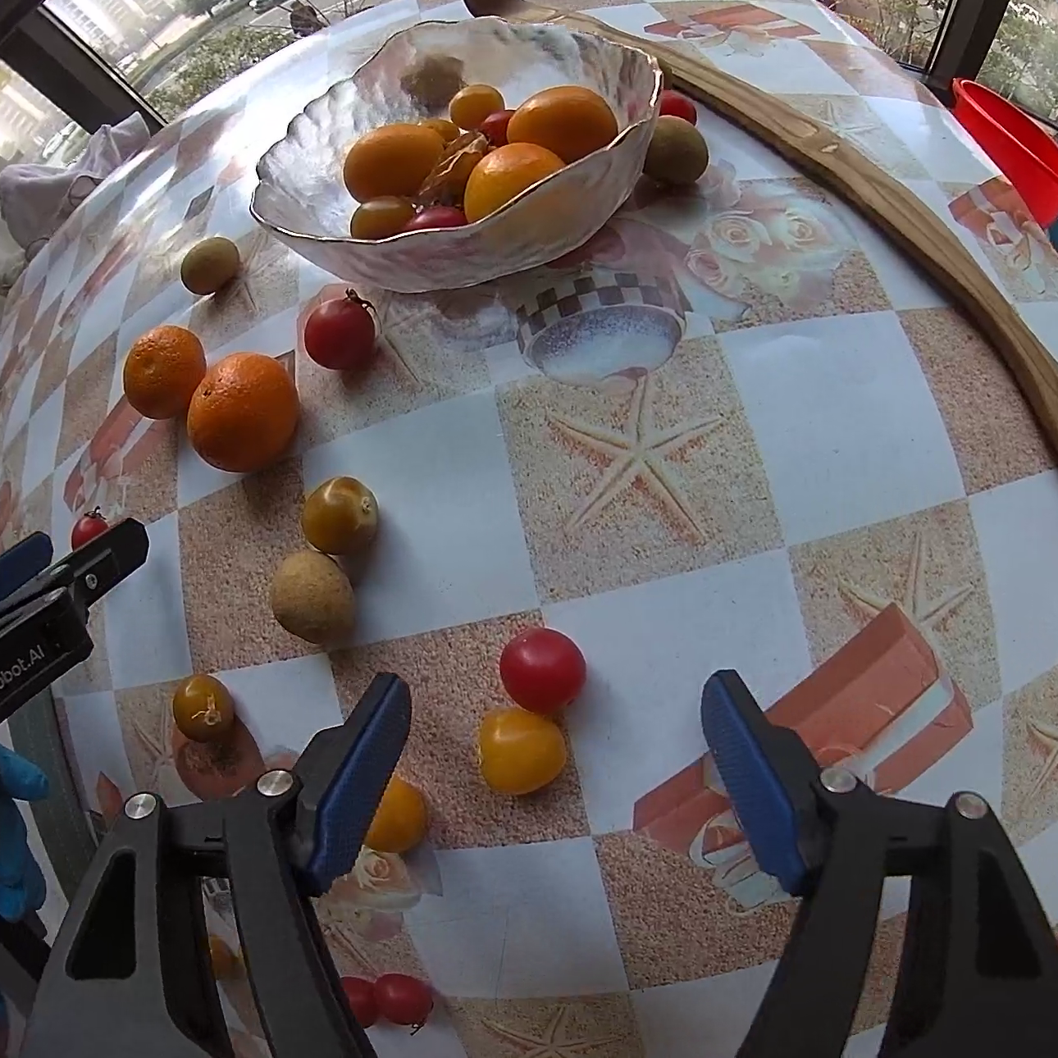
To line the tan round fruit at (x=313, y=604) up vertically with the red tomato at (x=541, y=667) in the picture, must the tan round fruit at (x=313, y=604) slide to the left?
No
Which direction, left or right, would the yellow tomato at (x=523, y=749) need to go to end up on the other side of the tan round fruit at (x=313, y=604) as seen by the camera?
Left
